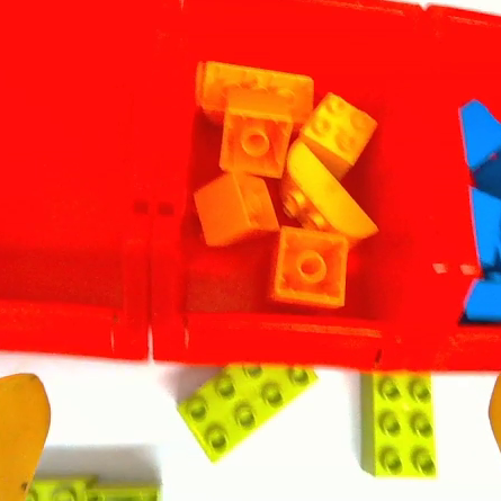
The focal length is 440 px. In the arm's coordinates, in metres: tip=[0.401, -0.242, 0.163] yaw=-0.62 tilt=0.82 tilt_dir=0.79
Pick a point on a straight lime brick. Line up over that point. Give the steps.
Straight lime brick: at (399, 437)
Where the gripper would land: (226, 395)
Gap right in the image ≈ 0.085 m
Gap up in the image ≈ -0.021 m
Image right, in the arm's axes = (cos(yaw), sin(yaw)) = (cos(-0.62), sin(-0.62)) = (0.814, -0.581)
Image up, in the arm's axes = (-sin(yaw), cos(yaw)) = (0.581, 0.814)
Move = gap right × image right + gap up × image up = 0.085 × (0.814, -0.581) + (-0.021) × (0.581, 0.814) = (0.057, -0.066) m
New position = tip + move = (0.401, -0.242) + (0.057, -0.066) = (0.458, -0.308) m
Distance to move = √(0.057² + (-0.066)²) = 0.087 m
Lined up before the move (within 0.02 m)? 0.087 ≥ 0.02, so no
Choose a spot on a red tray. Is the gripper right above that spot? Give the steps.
Red tray: at (59, 148)
Where the gripper would land: (226, 395)
Gap right in the image ≈ -0.097 m
Gap up in the image ≈ 0.133 m
Image right, in the arm's axes = (cos(yaw), sin(yaw)) = (cos(-0.62), sin(-0.62)) = (0.814, -0.581)
Image up, in the arm's axes = (-sin(yaw), cos(yaw)) = (0.581, 0.814)
Move = gap right × image right + gap up × image up = -0.097 × (0.814, -0.581) + 0.133 × (0.581, 0.814) = (-0.002, 0.165) m
New position = tip + move = (0.401, -0.242) + (-0.002, 0.165) = (0.399, -0.077) m
Distance to move = √((-0.002)² + 0.165²) = 0.165 m
Lined up (within 0.02 m)? 0.165 ≥ 0.02, so no
